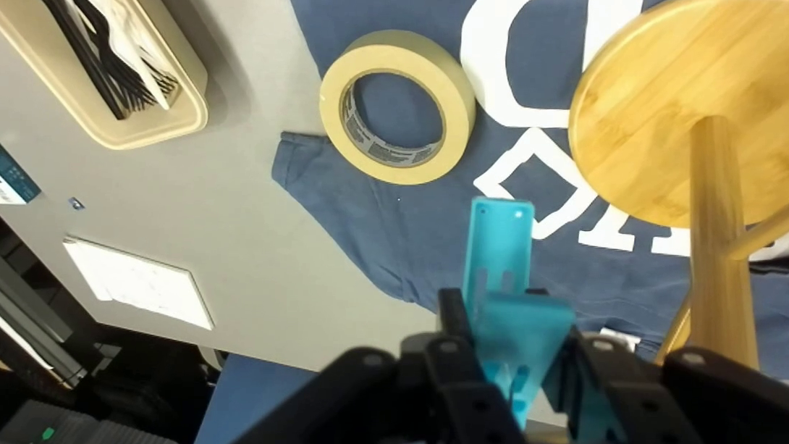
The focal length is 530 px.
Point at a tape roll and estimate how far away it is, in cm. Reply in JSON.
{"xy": [395, 52], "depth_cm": 34.6}
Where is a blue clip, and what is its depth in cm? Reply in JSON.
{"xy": [521, 321], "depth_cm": 14.1}
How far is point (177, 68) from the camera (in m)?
0.398
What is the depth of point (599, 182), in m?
0.373
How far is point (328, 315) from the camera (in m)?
0.676
